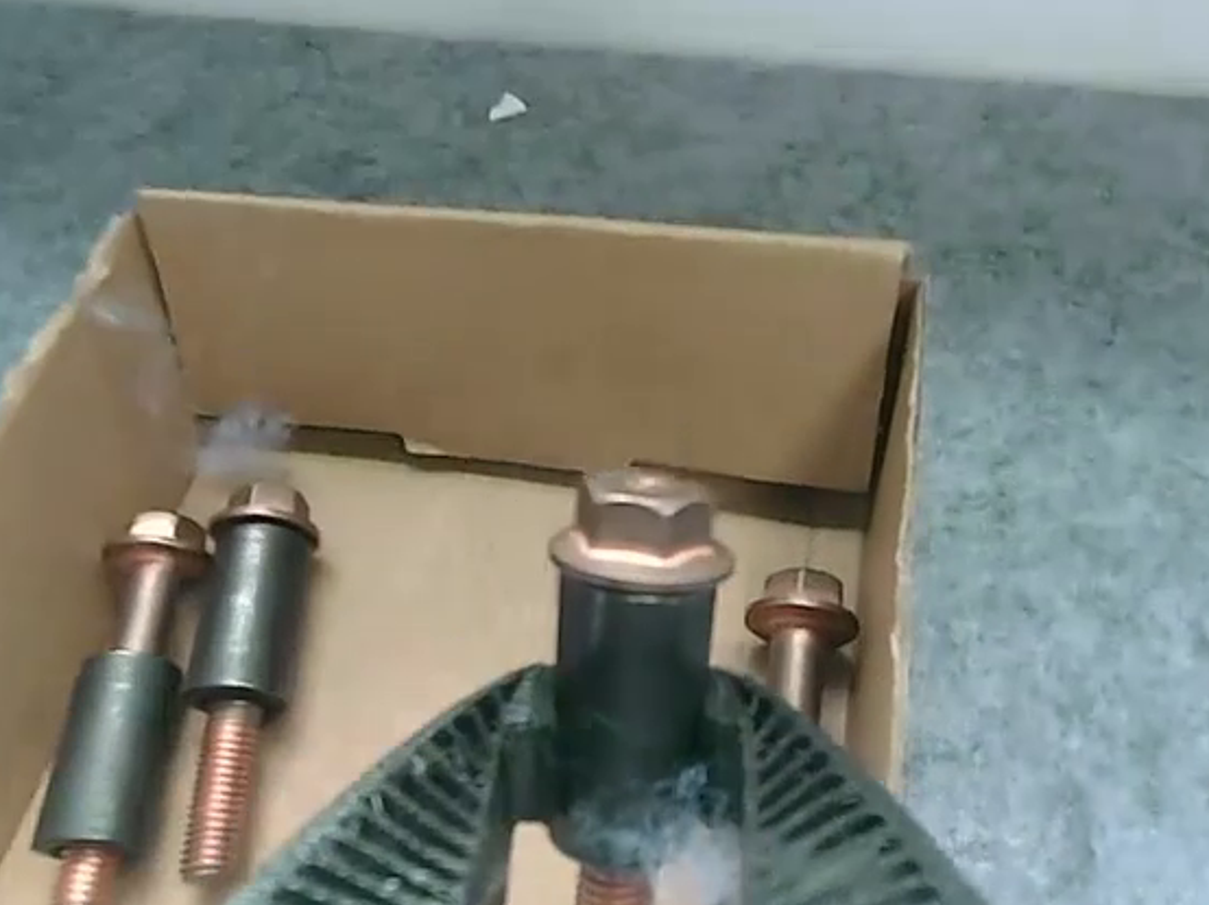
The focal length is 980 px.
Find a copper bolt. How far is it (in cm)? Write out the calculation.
Position in the image: (801, 616)
Edge pixels: (747, 611), (832, 651)
Span in the image = √((832 - 747)² + (651 - 611)²) = 94 px
True span ≈ 1.7 cm
Distance = focal length × true span / span in the image = 980 × 1.7 / 94 = 17.7 cm
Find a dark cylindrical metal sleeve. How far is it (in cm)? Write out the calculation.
Position in the image: (123, 709)
Edge pixels: (90, 840), (139, 655)
Span in the image = √((139 - 90)² + (840 - 655)²) = 191 px
True span ≈ 3.2 cm
Distance = focal length × true span / span in the image = 980 × 3.2 / 191 = 16.4 cm
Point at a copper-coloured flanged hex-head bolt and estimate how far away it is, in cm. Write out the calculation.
Position in the image: (262, 533)
Edge pixels: (209, 880), (272, 482)
Span in the image = √((272 - 209)² + (880 - 482)²) = 403 px
True span ≈ 7.3 cm
Distance = focal length × true span / span in the image = 980 × 7.3 / 403 = 17.8 cm
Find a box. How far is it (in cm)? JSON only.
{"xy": [468, 358], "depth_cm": 19.6}
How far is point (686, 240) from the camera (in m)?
0.173
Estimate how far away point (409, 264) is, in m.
0.186
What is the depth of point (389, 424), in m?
0.210
